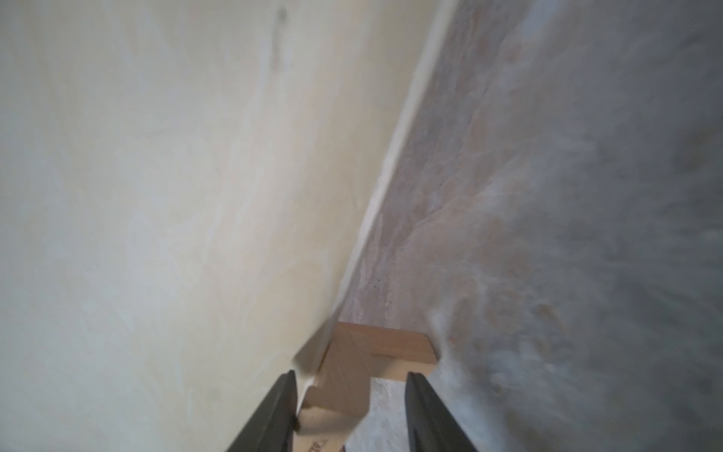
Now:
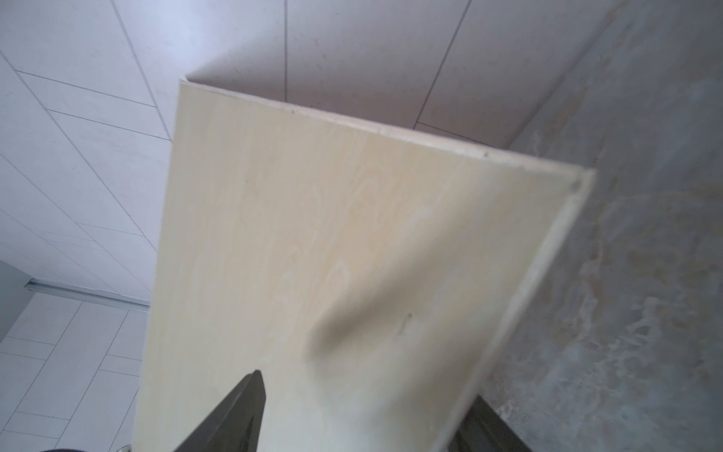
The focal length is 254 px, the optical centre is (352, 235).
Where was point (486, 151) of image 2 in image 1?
moved
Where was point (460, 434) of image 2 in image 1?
on the gripper
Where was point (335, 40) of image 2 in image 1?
out of view
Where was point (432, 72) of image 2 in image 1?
out of view
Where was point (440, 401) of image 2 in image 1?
moved
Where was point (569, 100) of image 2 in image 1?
out of view
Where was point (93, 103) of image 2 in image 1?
out of view
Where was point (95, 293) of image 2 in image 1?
out of view
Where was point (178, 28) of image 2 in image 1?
out of view
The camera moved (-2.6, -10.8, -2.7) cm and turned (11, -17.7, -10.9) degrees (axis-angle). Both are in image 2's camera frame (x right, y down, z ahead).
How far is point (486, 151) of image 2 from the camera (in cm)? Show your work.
Same point in image 1: it moved, so can't triangulate
Depth: about 6.9 cm
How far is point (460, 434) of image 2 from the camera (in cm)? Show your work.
Same point in image 1: it moves with the camera, so can't triangulate
Depth: about 7.7 cm
